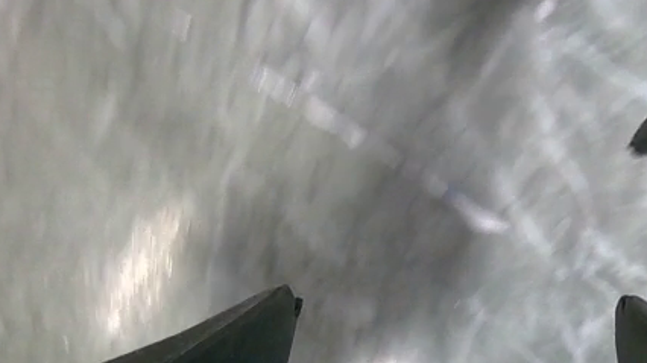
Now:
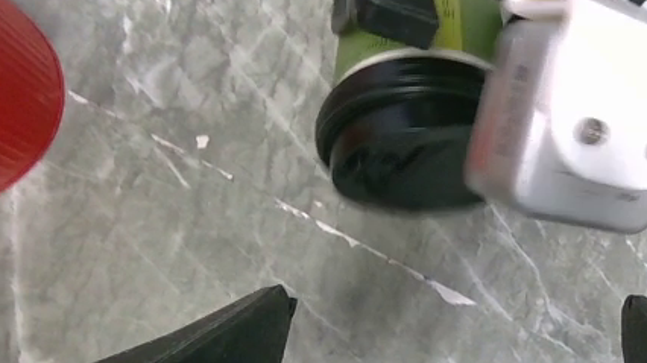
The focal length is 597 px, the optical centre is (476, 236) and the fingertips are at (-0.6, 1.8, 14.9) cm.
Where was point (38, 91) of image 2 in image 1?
out of view
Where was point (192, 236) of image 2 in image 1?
[129, 105]
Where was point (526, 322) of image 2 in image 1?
[566, 258]
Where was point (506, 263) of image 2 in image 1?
[550, 181]
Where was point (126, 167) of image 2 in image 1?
out of view
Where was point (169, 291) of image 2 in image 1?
[94, 184]
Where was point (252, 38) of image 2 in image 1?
out of view
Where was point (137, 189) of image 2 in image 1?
[45, 27]
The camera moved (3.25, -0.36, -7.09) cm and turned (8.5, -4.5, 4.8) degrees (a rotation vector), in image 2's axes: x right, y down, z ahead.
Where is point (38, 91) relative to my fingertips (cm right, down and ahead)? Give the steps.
Match in image 1: out of view, so can't triangulate
Depth ≈ 24.6 cm
Right of the camera ≈ -18.3 cm
Down from the camera ≈ -6.0 cm
Offset = (right, down, depth) − fingertips = (-18.3, -6.0, 24.6) − (-0.6, 1.8, 14.9) = (-17.7, -7.8, 9.7) cm
Between the fingers? no
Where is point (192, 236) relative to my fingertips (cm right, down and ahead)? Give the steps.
Match in image 1: (129, 105)
Lens distortion: small
With the camera's turn undone = (129, 105) rotated by (-8.5, 4.5, -4.8) degrees = (189, 225)
Parallax in y = 225 − 236 = -11 px
Pixels from centre = 225 − 236 = -11 px
Depth = (focal length × move down − pixels from centre × move ahead) ÷ parallax = (597 × (-0.36) − (-11) × (-7.09)) ÷ (-11) = (-214.92 − 77.99) ÷ (-11) = -292.91 ÷ (-11) = 26.6 cm
Right of the camera = (x − centre x) × depth ÷ focal length = (192 − 476) × 26.6 ÷ 597 = -12.7 cm
Down from the camera = (y − centre y) × depth ÷ focal length = (236 − 236) × 26.6 ÷ 597 = 0.0 cm
Offset = (right, down, depth) − fingertips = (-12.7, 0.0, 26.6) − (-0.6, 1.8, 14.9) = (-12.1, -1.8, 11.7) cm
Between the fingers? no
